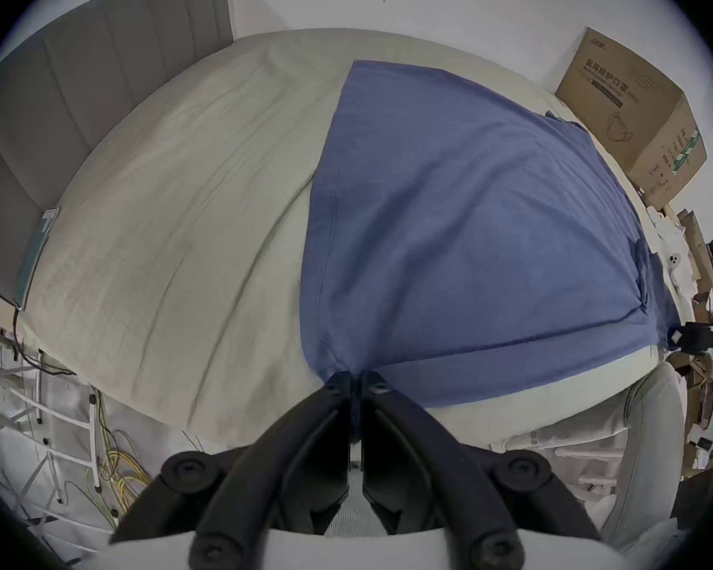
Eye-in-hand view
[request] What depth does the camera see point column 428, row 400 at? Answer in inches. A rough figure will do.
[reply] Around 5 in.
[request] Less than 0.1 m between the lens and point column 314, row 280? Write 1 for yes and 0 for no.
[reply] 0
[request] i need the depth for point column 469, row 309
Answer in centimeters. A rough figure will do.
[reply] Its depth is about 15 cm.
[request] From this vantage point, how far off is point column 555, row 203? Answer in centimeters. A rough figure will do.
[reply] Looks like 20 cm.
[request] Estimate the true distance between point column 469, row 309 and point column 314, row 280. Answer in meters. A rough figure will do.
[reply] ~0.10 m
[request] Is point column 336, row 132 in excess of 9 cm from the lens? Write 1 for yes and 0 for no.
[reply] 1
